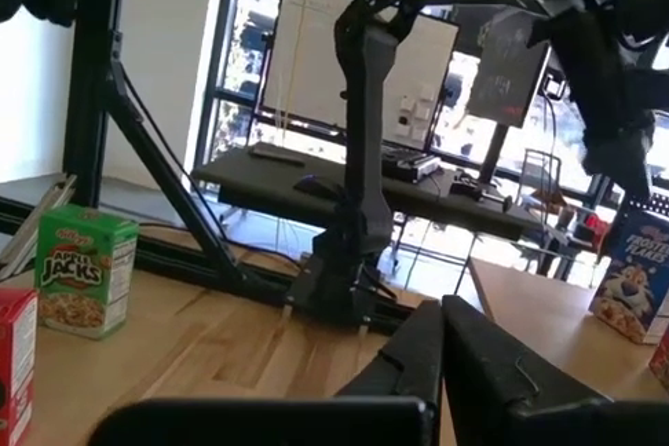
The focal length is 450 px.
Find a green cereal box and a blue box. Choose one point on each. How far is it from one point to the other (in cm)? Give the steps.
Green cereal box: at (86, 248), depth ≈ 42.7 cm
Blue box: at (661, 244), depth ≈ 42.2 cm
Gap in the image plane ≈ 55.1 cm
Depth gap = 42.7 − 42.2 = 0.5 cm
Total distance = √(gap in the image plane² + depth gap²) = √(55.1² + 0.5²) = 55.1 cm
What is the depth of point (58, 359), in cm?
41.4
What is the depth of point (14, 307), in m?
0.283
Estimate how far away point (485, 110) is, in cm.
114.5
